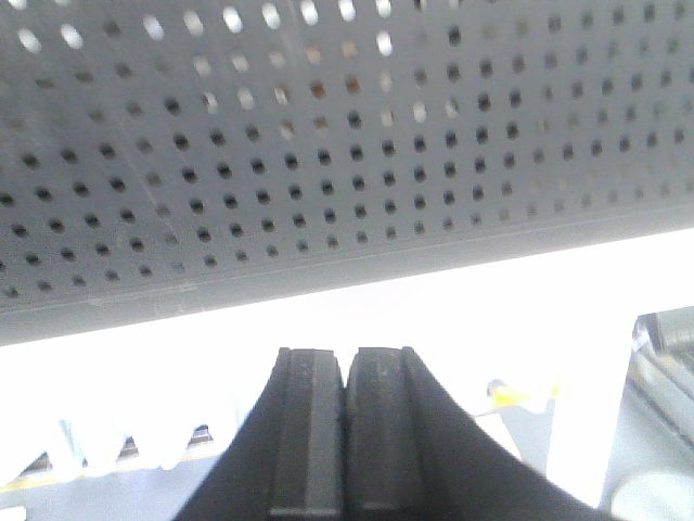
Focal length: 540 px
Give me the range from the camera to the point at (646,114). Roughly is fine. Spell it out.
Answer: Twenty-eight centimetres.
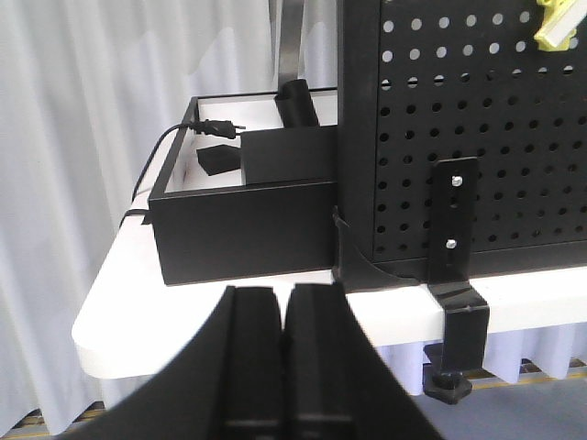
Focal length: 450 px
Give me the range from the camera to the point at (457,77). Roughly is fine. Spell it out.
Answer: Twenty-seven centimetres.
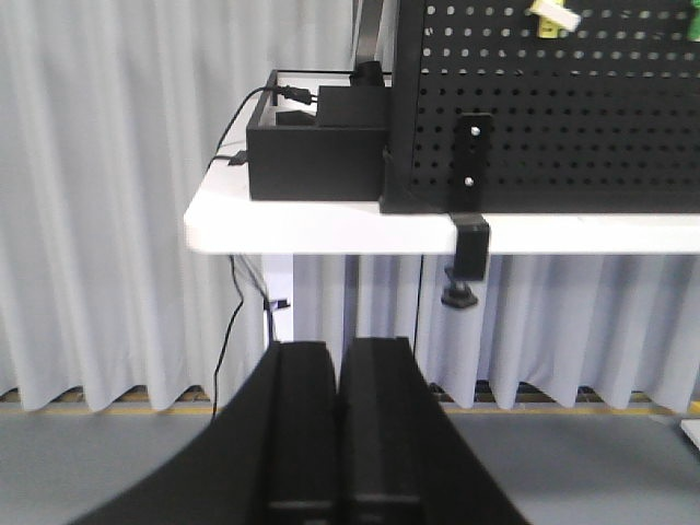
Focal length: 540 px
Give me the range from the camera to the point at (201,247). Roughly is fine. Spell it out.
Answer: Forty-eight centimetres.
